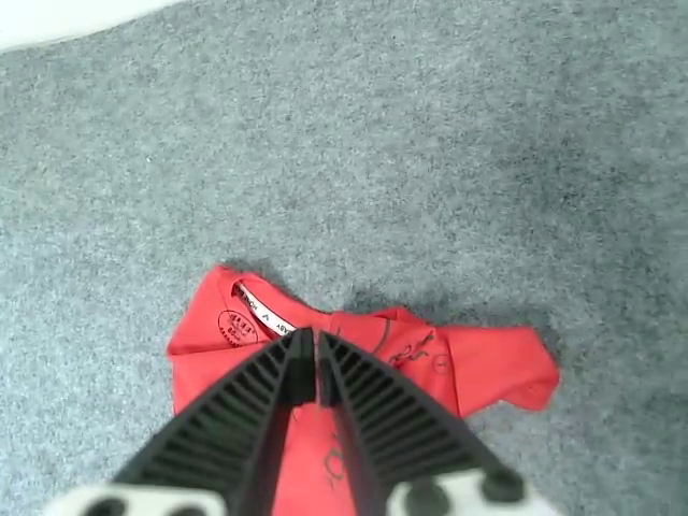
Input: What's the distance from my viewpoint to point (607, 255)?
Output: The estimated depth of point (607, 255) from the camera is 0.283 m.
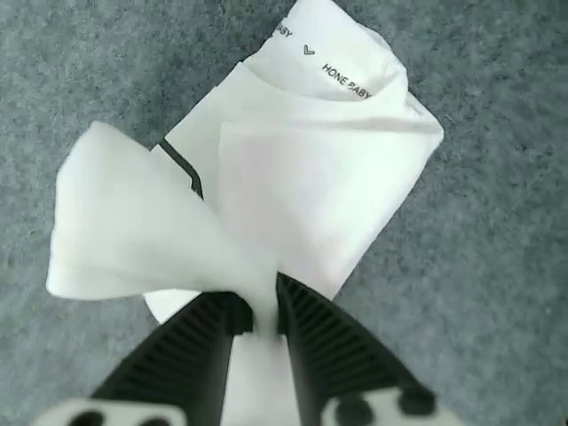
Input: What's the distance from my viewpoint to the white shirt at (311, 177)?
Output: The estimated depth of the white shirt at (311, 177) from the camera is 0.204 m.
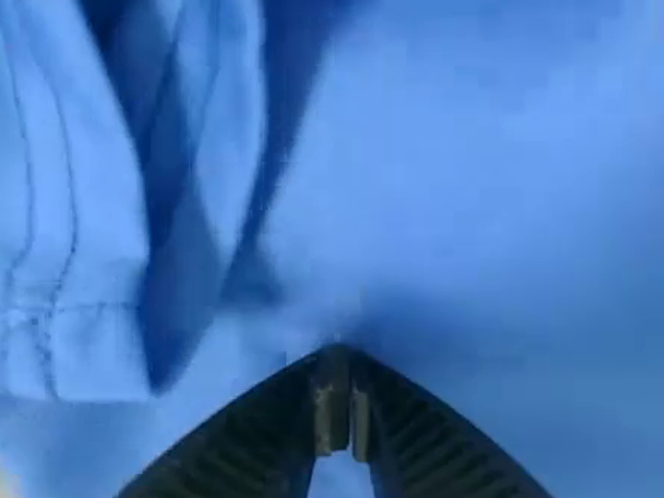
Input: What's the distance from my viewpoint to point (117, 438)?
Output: The estimated depth of point (117, 438) from the camera is 0.155 m.
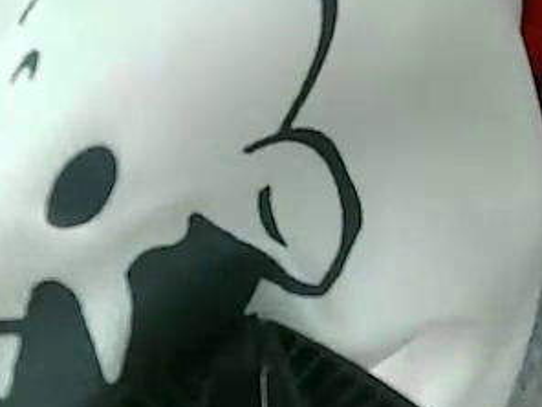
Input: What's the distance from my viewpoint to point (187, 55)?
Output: The estimated depth of point (187, 55) from the camera is 0.108 m.
